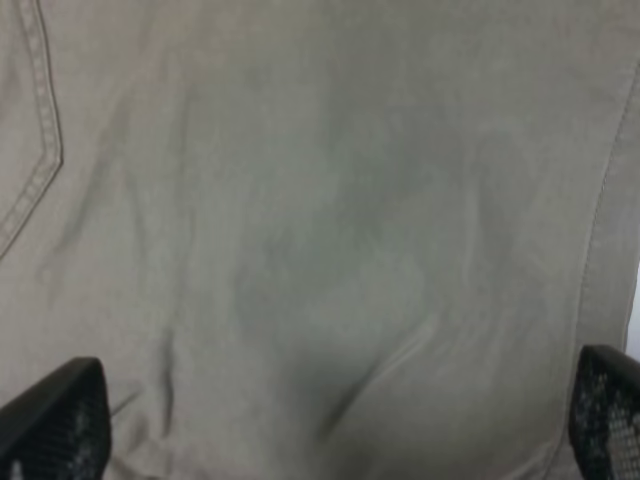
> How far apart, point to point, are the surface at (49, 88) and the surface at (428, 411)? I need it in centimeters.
Close to 18.4 centimeters.
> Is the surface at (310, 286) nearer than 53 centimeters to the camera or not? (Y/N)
Y
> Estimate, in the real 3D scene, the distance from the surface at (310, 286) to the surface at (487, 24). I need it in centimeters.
Straight line: 11.3 centimeters.
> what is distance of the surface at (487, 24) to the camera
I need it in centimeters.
It's roughly 21.5 centimeters from the lens.
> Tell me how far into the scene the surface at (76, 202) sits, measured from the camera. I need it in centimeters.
Roughly 22.0 centimeters from the viewpoint.
